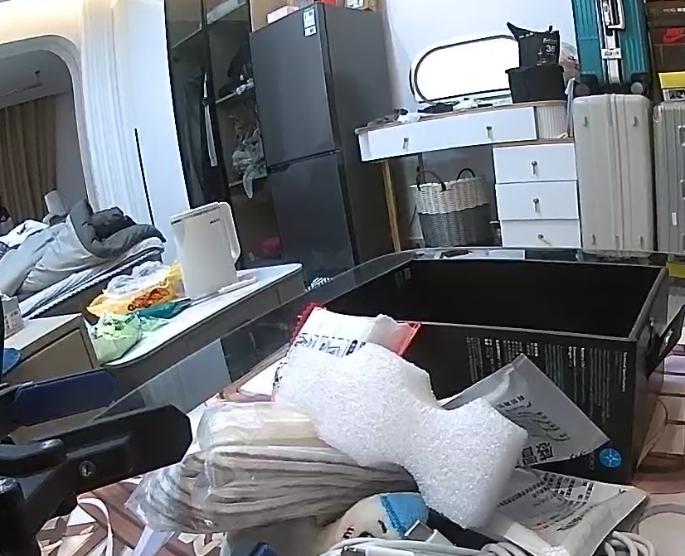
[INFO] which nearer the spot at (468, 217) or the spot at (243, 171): spot at (468, 217)
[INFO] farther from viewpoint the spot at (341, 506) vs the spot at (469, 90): spot at (469, 90)
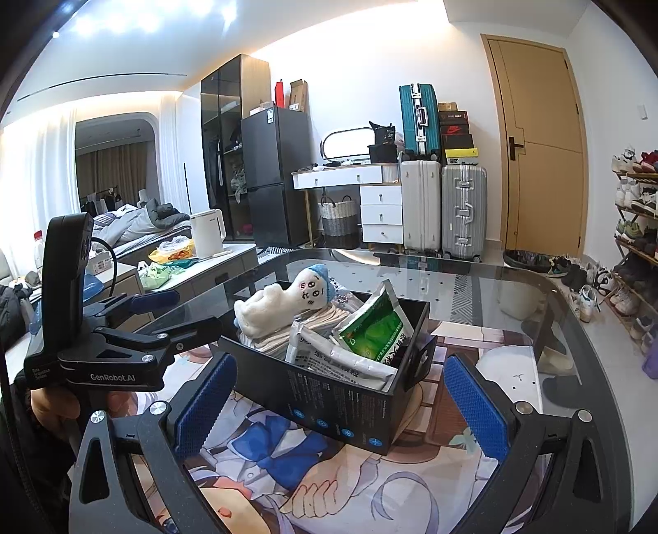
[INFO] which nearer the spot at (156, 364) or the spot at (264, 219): spot at (156, 364)
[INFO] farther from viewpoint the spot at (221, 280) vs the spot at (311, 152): spot at (311, 152)
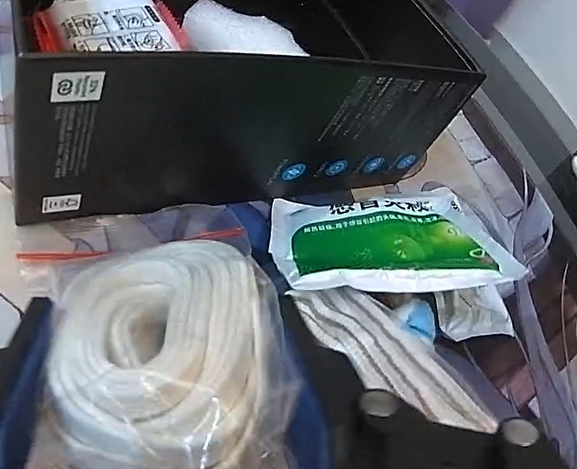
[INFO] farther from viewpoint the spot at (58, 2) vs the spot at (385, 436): spot at (58, 2)
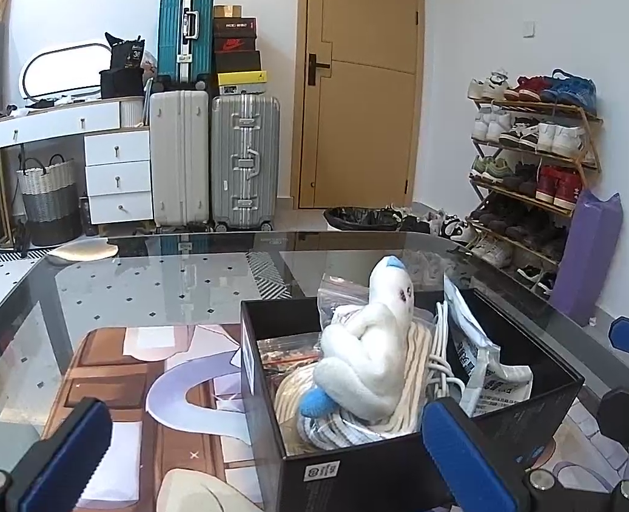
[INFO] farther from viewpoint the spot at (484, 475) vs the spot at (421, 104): spot at (421, 104)
